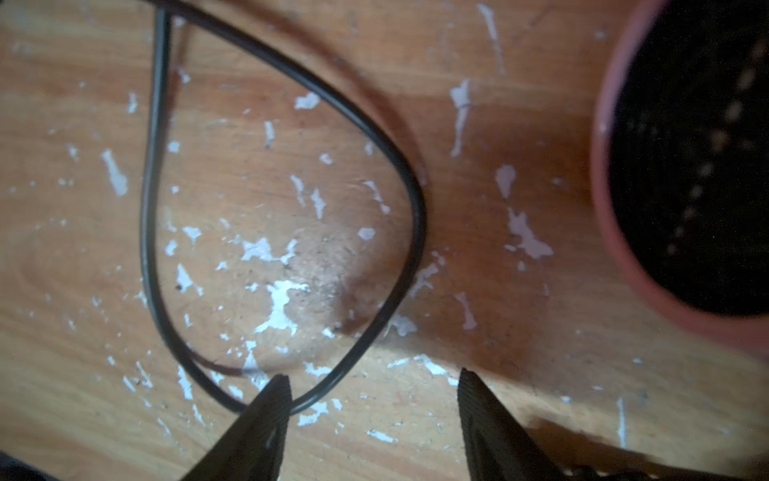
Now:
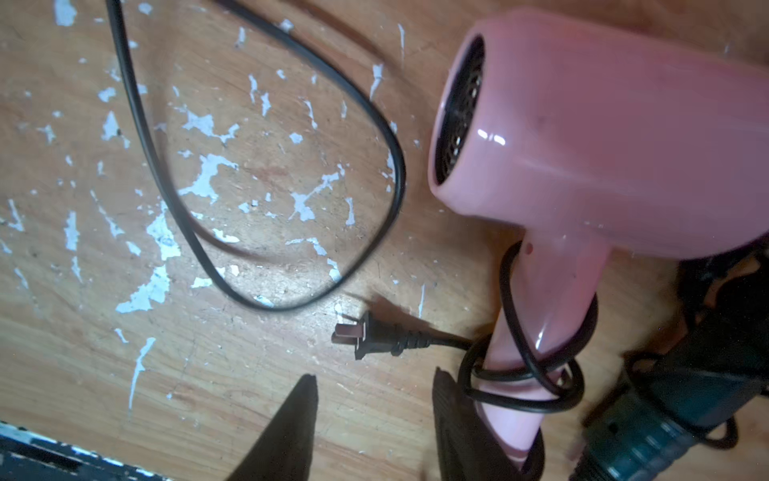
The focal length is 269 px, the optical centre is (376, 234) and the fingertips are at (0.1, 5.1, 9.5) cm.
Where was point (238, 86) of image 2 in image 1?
[283, 194]
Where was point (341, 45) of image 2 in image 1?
[395, 83]
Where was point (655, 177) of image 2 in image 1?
out of view
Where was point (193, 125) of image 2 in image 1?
[251, 254]
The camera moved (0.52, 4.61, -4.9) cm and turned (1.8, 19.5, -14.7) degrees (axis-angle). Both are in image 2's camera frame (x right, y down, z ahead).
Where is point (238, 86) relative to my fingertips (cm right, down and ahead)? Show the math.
Match in image 1: (283, 194)
Lens distortion: small, but non-square pixels can throw off triangulation
Estimated depth: about 14.0 cm
Right of the camera: about -7.1 cm
Down from the camera: about -7.2 cm
Offset = (right, down, depth) - fingertips = (-7.1, -7.2, 14.0) - (0.1, 5.1, 9.5) = (-7.2, -12.3, 4.5) cm
Between the fingers? no
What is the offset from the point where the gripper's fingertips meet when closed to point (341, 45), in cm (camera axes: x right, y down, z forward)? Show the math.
Match in image 1: (395, 83)
Lens distortion: small, but non-square pixels can throw off triangulation
Estimated depth: about 13.9 cm
Right of the camera: about -1.8 cm
Down from the camera: about -9.1 cm
Offset = (right, down, depth) - fingertips = (-1.8, -9.1, 13.9) - (0.1, 5.1, 9.5) = (-1.9, -14.2, 4.4) cm
Between the fingers? no
